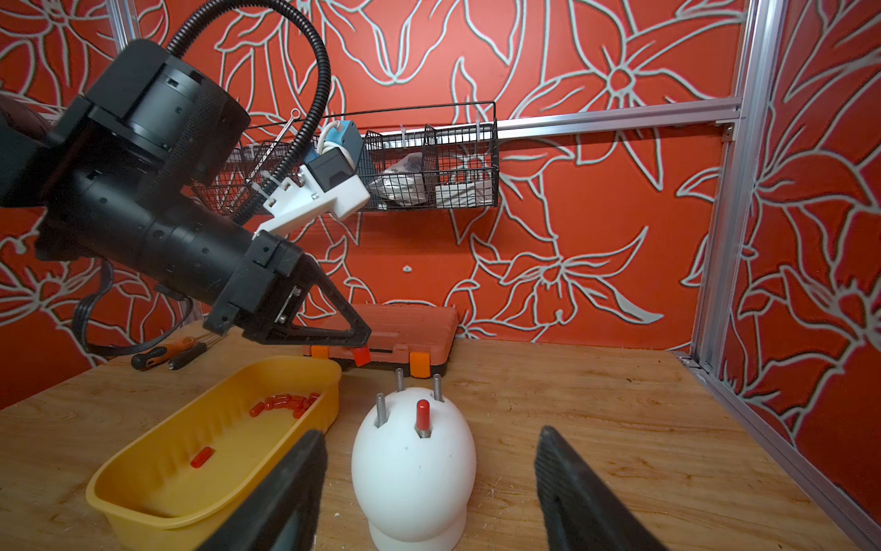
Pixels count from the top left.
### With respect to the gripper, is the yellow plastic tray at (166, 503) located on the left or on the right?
left

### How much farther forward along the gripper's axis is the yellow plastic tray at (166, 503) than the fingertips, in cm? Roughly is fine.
13 cm

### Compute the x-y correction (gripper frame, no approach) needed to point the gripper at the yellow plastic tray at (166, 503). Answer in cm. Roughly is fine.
left: 29 cm, down: 28 cm

